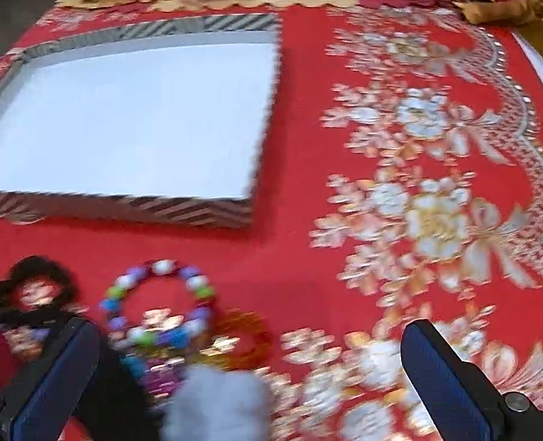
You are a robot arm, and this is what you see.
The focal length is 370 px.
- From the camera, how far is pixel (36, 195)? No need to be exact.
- 23 cm
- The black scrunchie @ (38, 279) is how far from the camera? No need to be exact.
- 23 cm
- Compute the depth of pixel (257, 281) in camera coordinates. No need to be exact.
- 22 cm
